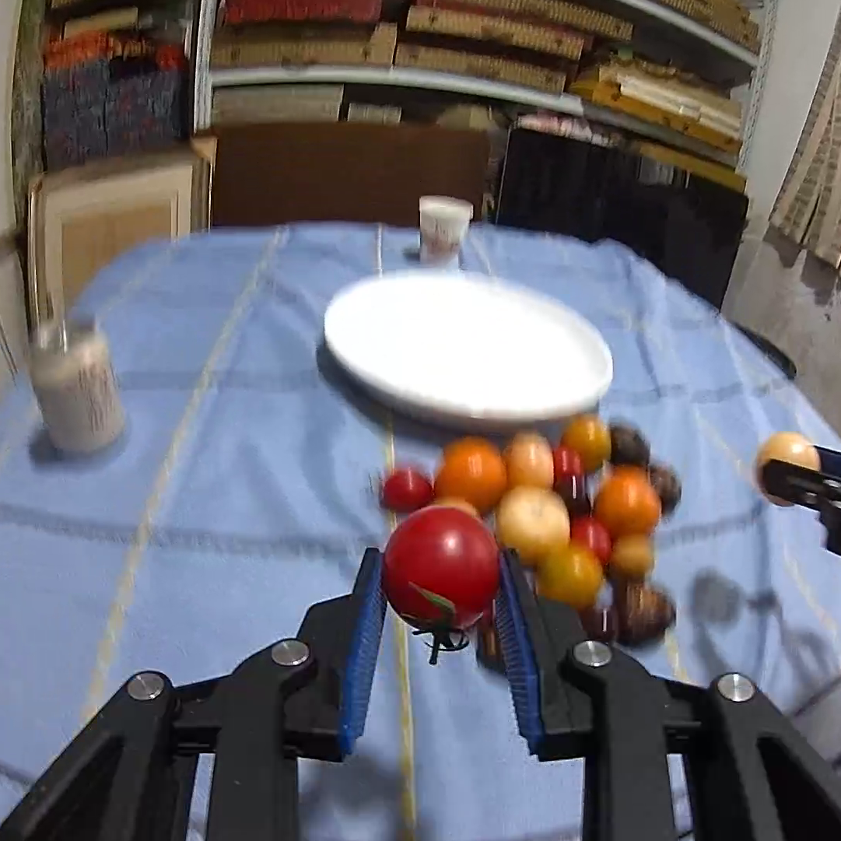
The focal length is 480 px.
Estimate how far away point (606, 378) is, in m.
0.377
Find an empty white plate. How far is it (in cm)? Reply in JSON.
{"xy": [470, 348], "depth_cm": 44.1}
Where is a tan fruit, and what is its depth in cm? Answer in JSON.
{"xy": [785, 455], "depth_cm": 19.4}
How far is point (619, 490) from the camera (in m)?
0.275
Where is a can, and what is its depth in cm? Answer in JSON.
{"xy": [77, 391], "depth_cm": 24.5}
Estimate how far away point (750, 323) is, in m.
1.570
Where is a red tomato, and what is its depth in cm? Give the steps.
Location: (440, 568)
Edge pixels: (384, 565), (499, 572)
Size in pixels = sqrt((499 - 384)^2 + (572 - 565)^2) = 115 px
Real size: about 2.7 cm
Depth = focal length * real size / size in pixels = 480 * 2.7 / 115 = 11.3 cm
